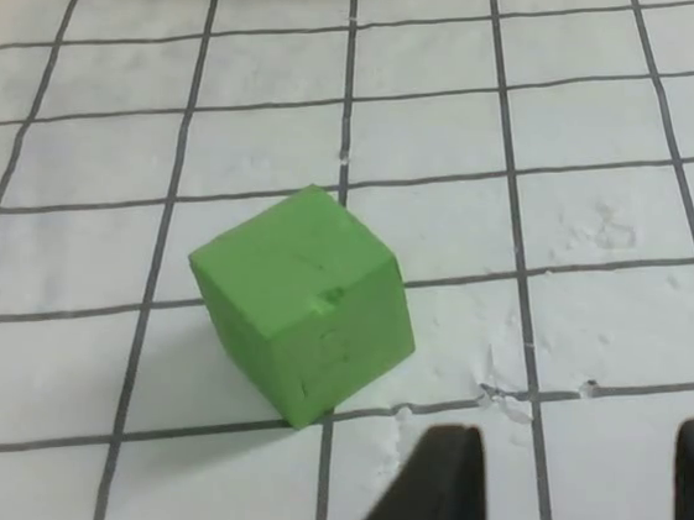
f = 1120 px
depth to the surface at (309,484) = 24 cm.
proximity winner the surface at (45,424) vs the green cube at (302,322) = The green cube at (302,322).
larger camera distance the surface at (296,200) or the surface at (664,115) = The surface at (664,115).
